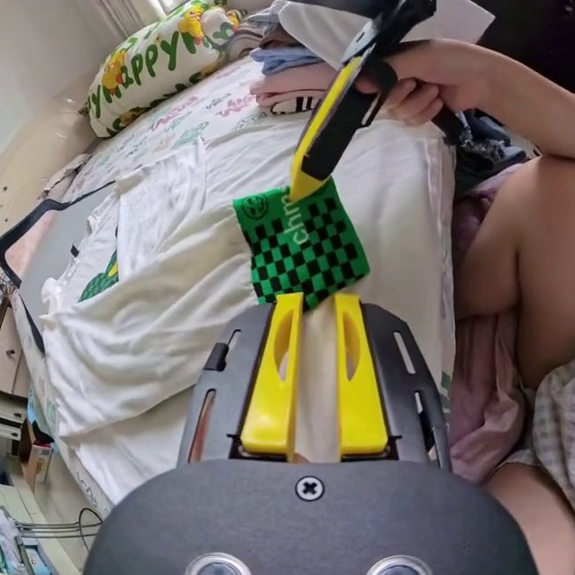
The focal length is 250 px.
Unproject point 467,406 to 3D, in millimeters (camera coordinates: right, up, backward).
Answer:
(307, -210, -339)

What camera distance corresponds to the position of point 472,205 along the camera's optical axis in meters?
0.489

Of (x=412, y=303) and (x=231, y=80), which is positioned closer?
(x=412, y=303)

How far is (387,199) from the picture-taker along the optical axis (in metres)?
0.233

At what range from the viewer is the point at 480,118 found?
48.3 centimetres

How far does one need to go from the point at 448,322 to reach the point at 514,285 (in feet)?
0.519

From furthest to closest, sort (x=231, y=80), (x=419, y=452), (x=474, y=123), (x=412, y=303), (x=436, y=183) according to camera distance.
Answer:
(x=231, y=80) > (x=474, y=123) > (x=436, y=183) > (x=412, y=303) > (x=419, y=452)

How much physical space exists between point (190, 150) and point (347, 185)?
1.282ft

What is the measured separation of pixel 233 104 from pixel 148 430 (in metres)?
0.714

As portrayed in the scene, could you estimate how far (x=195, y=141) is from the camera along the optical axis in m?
0.484

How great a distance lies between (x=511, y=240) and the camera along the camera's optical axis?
0.786 feet

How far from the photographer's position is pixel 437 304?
18.7 cm

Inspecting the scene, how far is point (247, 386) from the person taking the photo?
7.7cm

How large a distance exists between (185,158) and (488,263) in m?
0.580

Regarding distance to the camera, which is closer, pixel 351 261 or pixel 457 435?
pixel 351 261

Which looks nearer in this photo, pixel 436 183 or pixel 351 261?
pixel 351 261

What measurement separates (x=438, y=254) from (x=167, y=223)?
0.356 metres

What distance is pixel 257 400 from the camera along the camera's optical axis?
73 millimetres

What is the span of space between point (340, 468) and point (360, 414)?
2.1 centimetres

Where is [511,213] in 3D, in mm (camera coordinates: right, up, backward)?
(276, 95, -228)

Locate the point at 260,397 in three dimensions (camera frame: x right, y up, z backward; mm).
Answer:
(-9, -34, -74)

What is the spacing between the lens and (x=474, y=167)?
50.7 centimetres

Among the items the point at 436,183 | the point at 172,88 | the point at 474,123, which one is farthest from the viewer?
the point at 172,88
